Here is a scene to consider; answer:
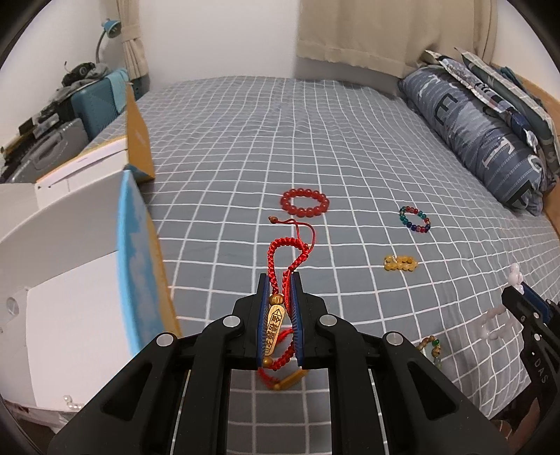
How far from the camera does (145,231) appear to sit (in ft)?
0.684

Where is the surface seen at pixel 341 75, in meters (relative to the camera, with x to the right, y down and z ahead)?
(0.331, -0.813, 0.885)

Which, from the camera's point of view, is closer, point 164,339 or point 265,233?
point 164,339

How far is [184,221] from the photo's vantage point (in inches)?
12.06

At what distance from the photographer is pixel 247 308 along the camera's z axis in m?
0.090

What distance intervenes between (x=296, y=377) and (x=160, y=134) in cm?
71.2

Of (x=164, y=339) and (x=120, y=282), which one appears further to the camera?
(x=120, y=282)

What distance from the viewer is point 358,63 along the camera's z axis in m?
0.720

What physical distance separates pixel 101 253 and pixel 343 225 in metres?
0.375

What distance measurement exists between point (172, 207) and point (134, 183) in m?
0.124

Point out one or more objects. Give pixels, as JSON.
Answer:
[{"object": "red cord bracelet", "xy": [285, 279]}]

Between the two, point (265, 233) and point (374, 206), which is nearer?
point (265, 233)

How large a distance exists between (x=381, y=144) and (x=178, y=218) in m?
0.589

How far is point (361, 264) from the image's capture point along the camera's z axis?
268 millimetres

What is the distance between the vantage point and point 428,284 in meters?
0.244

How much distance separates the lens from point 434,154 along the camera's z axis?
576mm

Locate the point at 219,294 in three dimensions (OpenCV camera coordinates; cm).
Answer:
(-6.7, 7.4, 23.3)

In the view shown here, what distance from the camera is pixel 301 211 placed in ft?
1.077
